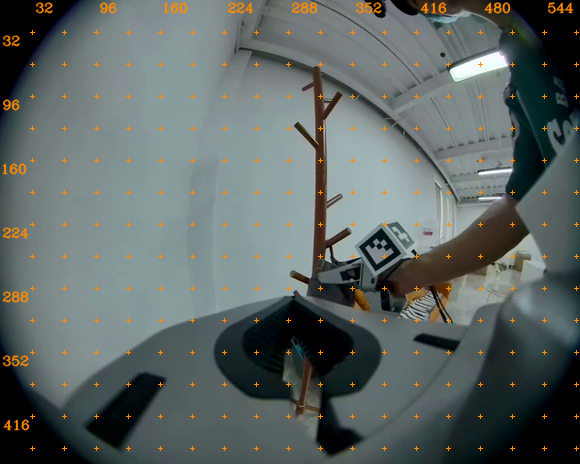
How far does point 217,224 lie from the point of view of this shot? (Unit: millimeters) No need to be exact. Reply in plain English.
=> The distance from the camera to point 217,224 is 697 mm.
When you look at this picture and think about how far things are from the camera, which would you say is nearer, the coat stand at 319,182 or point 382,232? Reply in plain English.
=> Between the coat stand at 319,182 and point 382,232, the one closer to the camera is point 382,232.
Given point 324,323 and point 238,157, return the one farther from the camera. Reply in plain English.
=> Of point 324,323 and point 238,157, the one with the larger depth is point 238,157.
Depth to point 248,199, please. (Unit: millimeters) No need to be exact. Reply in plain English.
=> The range from the camera to point 248,199 is 756 mm.
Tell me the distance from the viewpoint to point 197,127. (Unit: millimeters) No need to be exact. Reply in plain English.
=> The distance from the camera to point 197,127 comes out to 607 mm.
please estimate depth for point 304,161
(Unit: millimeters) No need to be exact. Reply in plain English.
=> From the viewpoint of this photo, point 304,161 is 876 mm away.
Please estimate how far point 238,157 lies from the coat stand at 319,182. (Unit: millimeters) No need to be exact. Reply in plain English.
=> Going straight from point 238,157 to the coat stand at 319,182 covers 618 mm.
